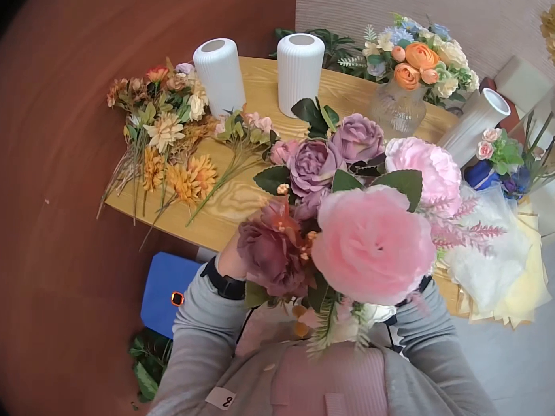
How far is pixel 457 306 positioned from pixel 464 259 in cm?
10.4

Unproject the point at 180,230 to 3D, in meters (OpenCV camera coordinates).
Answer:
(-0.205, 0.043, 0.481)

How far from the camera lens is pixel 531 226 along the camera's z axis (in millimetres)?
397

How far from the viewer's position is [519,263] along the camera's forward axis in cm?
32.5

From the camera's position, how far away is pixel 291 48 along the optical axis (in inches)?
16.10

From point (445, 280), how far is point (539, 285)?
363 millimetres

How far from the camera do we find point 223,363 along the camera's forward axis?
262 mm

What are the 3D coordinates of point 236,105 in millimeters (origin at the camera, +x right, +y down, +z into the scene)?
(-105, -238, 529)

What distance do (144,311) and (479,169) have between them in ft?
3.683

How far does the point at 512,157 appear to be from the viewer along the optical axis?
1.091ft

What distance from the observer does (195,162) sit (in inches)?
20.17

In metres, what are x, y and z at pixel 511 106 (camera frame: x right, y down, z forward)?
(1.461, -0.716, 0.905)

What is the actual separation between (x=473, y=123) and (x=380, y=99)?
215 millimetres

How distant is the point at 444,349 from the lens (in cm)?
24.2

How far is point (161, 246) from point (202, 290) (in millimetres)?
568

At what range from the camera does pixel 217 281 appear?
30.2 centimetres

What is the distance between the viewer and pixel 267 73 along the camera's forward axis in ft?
2.137

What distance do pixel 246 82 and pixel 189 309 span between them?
62.6cm
